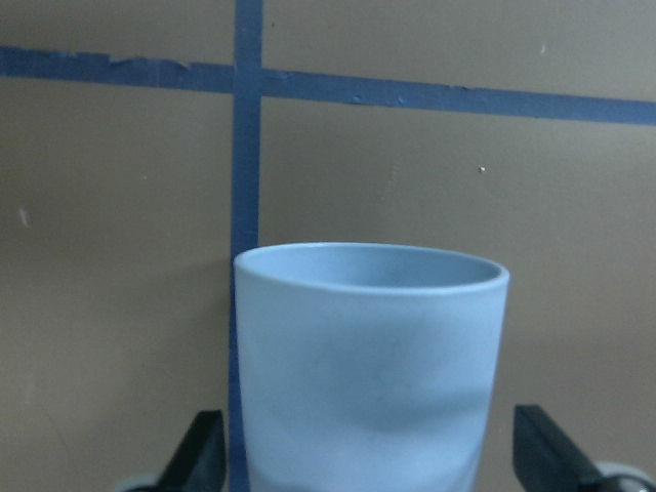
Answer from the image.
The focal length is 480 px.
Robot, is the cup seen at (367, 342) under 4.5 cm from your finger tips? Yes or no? yes
